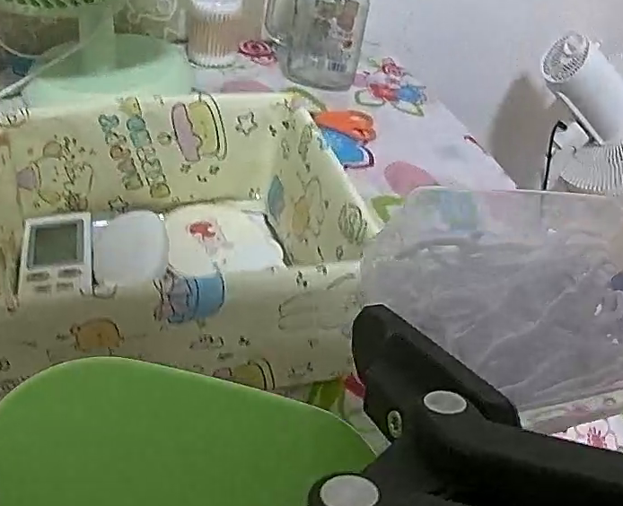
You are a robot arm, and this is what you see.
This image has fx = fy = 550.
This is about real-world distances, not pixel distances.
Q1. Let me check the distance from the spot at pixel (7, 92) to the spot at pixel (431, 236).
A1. approx. 502 mm

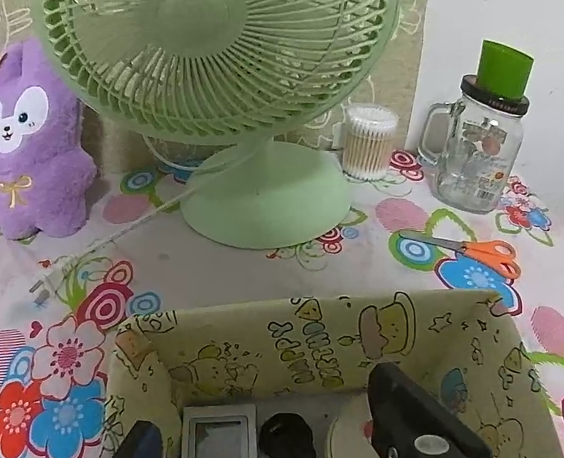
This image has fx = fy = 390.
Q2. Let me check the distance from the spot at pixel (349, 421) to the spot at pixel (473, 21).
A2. approx. 467 mm

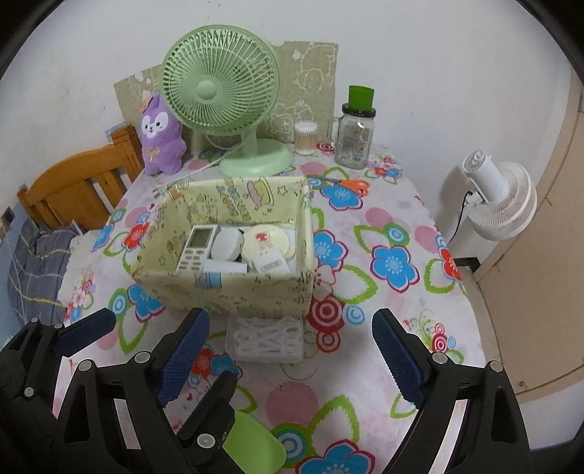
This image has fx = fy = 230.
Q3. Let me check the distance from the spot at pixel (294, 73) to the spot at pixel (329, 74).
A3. approx. 85 mm

